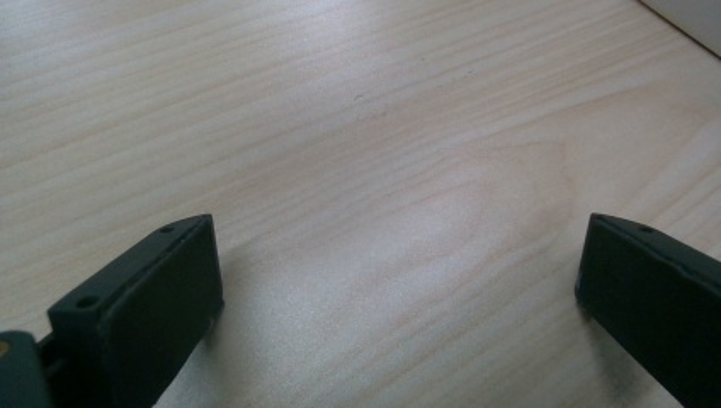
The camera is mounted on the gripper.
**Question:** Are the camera and the spot at 364,362 separated by more than 30 cm? True or false?
**Answer:** False.

**Question:** Find the depth of the spot at 470,145. [centimeters] Tell me briefly.
**Answer:** The spot at 470,145 sits about 14.5 cm away.

**Question:** Not the pixel distance, the real one: how far is the spot at 79,136 from the spot at 368,172, in centimeters? Tell me briefly.
**Answer:** Close to 11.2 cm.

**Question:** 7.5 cm: is the spot at 444,113 farther than that from the camera? True or false?
**Answer:** True.

